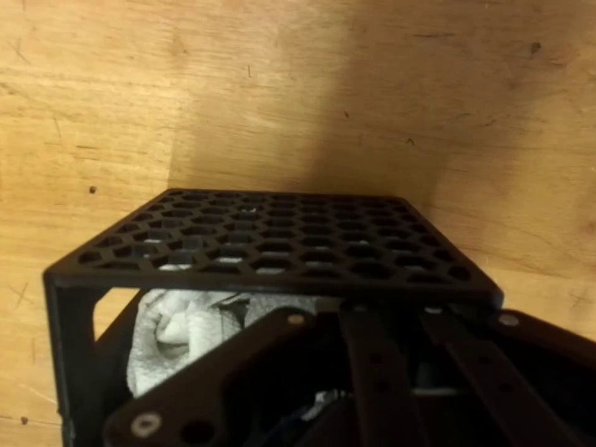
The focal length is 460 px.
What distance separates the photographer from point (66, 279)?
13.2 centimetres

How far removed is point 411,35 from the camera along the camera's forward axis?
0.24 metres

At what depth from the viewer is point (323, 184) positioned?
0.842 ft

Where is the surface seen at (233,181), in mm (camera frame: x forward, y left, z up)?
(256, 37, 24)

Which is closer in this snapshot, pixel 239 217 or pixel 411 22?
pixel 239 217

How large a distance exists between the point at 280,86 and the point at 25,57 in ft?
0.45

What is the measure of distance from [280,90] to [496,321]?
168 millimetres

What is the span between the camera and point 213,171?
0.26 m

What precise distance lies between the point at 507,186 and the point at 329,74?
11.7cm

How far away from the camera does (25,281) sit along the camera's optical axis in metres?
0.27

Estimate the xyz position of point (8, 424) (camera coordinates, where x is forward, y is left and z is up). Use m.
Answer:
(0.301, 0.195, -0.136)

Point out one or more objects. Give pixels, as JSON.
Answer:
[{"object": "towel", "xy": [166, 341]}]

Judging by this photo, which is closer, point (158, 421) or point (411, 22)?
point (158, 421)

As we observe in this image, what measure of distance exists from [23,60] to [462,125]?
0.779 ft

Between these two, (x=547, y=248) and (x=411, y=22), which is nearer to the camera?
(x=411, y=22)

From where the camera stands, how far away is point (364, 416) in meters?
0.08

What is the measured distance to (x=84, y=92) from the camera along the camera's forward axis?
9.61 inches

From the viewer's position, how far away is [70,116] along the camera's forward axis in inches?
9.74
